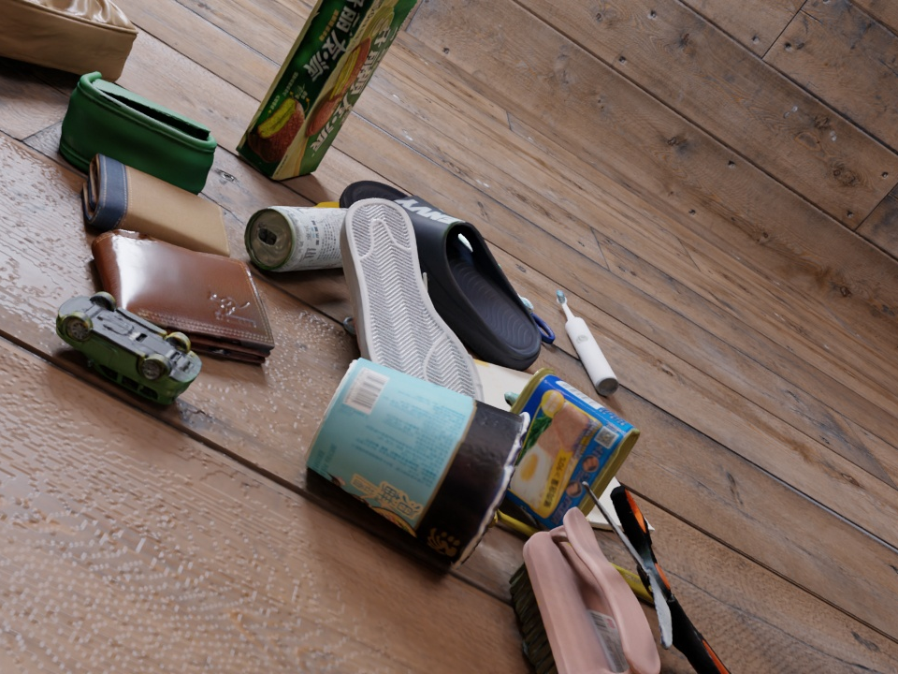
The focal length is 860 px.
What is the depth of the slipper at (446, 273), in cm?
89.0
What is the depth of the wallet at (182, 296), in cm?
62.2
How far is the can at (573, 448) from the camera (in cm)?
64.7
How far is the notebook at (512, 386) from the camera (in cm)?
78.3
